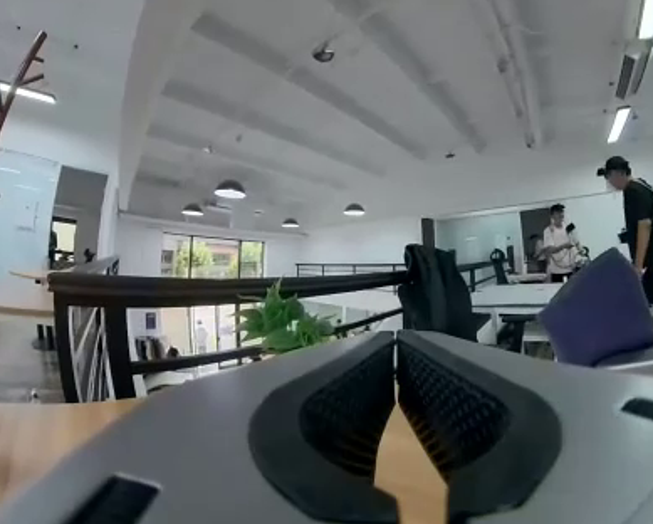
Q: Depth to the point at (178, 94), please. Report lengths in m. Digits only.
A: 3.37
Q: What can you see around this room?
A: There are two people, a green plant, a dark railing, a black bag or jacket, a purple cushion-like object, white tables, hanging lamps and windows, with gripper fingers in front.
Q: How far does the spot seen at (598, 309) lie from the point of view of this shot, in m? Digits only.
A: 0.10
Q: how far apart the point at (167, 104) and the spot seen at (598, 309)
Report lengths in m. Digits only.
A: 5.17
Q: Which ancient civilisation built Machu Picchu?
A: The Inca
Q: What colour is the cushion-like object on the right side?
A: Dark purple
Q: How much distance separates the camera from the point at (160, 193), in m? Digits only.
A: 5.91
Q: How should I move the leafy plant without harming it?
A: Support it from its base and keep the leaves from being squeezed or bent.
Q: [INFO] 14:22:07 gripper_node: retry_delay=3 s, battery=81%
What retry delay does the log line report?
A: The log line reports a retry delay of 3 s.
